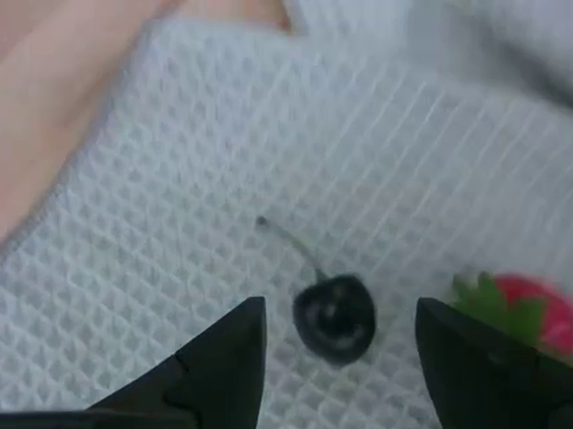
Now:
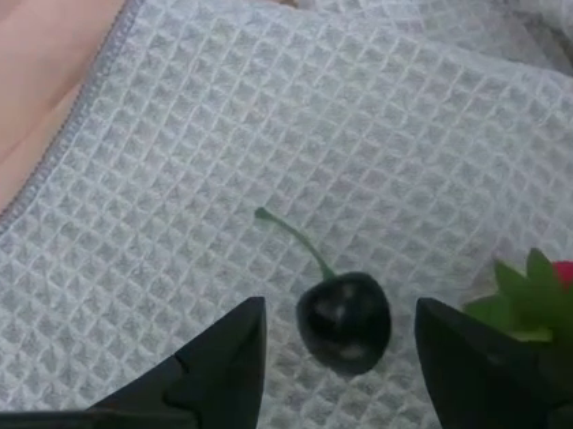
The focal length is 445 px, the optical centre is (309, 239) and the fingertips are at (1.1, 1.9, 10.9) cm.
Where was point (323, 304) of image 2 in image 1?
[316, 302]
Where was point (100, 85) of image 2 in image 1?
[116, 105]
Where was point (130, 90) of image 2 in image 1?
[143, 110]
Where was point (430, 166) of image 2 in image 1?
[412, 181]
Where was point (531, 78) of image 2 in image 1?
[503, 102]
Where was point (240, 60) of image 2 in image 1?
[243, 84]
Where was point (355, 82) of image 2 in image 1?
[347, 104]
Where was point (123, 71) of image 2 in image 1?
[137, 93]
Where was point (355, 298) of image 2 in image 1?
[345, 298]
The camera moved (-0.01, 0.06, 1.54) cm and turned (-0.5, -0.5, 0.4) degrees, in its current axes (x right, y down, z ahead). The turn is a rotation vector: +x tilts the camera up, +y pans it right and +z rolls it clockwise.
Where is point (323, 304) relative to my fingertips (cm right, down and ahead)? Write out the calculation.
Same point in image 1: (316, 302)
Lens distortion: small
Without the rotation = (316, 302) rotated by (0.5, 0.5, -0.4) degrees = (320, 298)
Disparity in y = 298 − 304 = -6 px, too small to triangulate
Depth ≈ 11.4 cm
Right of the camera = (x − centre x) × depth ÷ focal length = (323 − 309) × 11.4 ÷ 445 = 0.4 cm
Down from the camera = (y − centre y) × depth ÷ focal length = (304 − 239) × 11.4 ÷ 445 = 1.7 cm
From the fingertips = (right, down, depth) − fingertips = (0.4, 1.7, 11.4) − (1.1, 1.9, 10.9) = (-0.7, -0.2, 0.5) cm
Between the fingers? maybe
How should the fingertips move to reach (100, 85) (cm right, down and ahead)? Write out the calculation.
Same point in image 1: (116, 105)
Lens distortion: small, but the shift is too small to rely on once the turn is undone
Depth ≈ 14.0 cm
Right of the camera = (x − centre x) × depth ÷ focal length = (100 − 309) × 14.0 ÷ 445 = -6.6 cm
Down from the camera = (y − centre y) × depth ÷ focal length = (85 − 239) × 14.0 ÷ 445 = -4.8 cm
From the fingertips = (right, down, depth) − fingertips = (-6.6, -4.8, 14.0) − (1.1, 1.9, 10.9) = (-7.7, -6.7, 3.1) cm
Between the fingers? no
